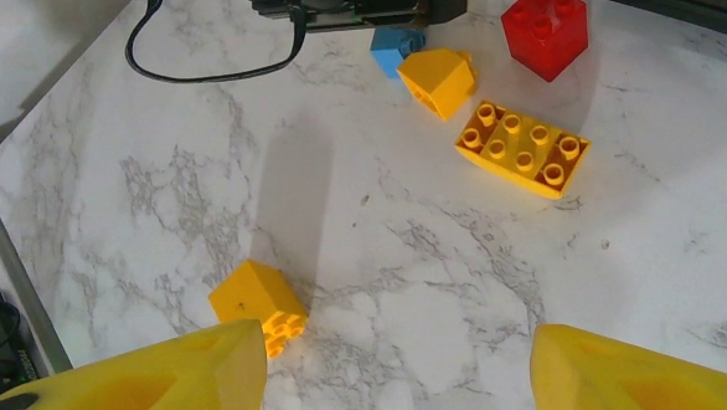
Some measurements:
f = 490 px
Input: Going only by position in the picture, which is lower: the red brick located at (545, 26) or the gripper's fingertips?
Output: the gripper's fingertips
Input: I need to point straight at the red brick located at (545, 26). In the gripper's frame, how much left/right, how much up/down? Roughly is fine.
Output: right: 7 centimeters and up: 3 centimeters
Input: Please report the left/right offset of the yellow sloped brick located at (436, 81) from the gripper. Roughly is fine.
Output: right: 2 centimeters
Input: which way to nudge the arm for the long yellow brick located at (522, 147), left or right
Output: right
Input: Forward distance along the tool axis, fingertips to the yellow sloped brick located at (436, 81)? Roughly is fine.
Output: approximately 20 centimeters
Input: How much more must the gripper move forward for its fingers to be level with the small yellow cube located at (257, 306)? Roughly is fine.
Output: approximately 13 centimeters
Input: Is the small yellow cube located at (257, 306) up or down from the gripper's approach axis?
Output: down
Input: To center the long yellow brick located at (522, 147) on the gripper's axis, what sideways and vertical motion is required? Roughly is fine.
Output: right: 6 centimeters and down: 3 centimeters
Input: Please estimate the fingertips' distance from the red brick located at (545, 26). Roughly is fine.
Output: approximately 20 centimeters
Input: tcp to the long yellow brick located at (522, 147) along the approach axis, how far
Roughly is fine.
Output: approximately 16 centimeters
